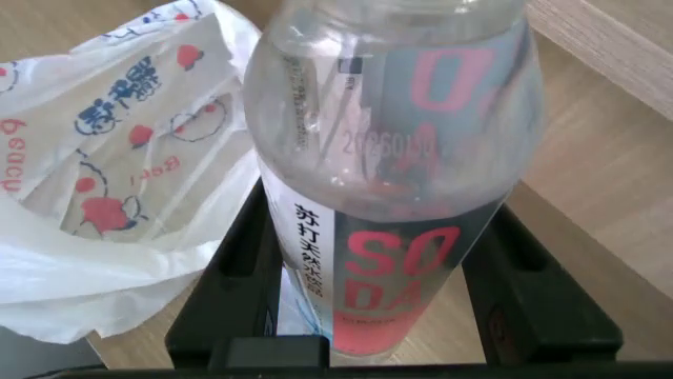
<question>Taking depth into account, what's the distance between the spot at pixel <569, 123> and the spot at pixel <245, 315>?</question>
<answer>About 17.2 inches</answer>
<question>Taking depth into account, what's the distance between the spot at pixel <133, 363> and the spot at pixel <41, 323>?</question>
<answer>About 3.0 inches</answer>
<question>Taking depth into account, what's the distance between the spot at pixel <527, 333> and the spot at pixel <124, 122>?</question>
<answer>About 15.8 inches</answer>
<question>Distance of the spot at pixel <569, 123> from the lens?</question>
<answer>About 15.2 inches</answer>
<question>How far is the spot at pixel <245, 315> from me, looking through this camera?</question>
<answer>About 2.8 inches</answer>
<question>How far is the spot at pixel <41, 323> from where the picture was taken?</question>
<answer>About 10.4 inches</answer>
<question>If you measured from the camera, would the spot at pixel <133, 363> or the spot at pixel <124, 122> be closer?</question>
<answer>The spot at pixel <133, 363></answer>
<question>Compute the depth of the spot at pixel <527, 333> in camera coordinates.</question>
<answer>About 2.7 inches</answer>
